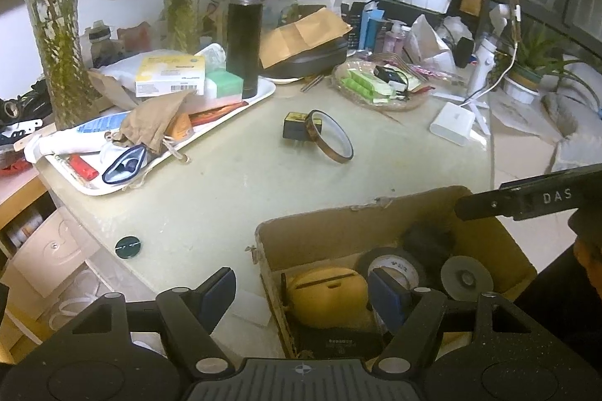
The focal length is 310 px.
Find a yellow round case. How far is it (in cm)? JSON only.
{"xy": [326, 293], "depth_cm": 23.4}
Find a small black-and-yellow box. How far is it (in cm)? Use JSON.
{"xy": [294, 128], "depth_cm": 42.2}
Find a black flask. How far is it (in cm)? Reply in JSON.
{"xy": [245, 40], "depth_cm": 49.4}
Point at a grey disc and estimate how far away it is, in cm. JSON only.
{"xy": [466, 280], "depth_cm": 25.3}
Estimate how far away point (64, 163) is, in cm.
35.9
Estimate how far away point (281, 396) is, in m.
0.05
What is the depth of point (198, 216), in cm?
34.6
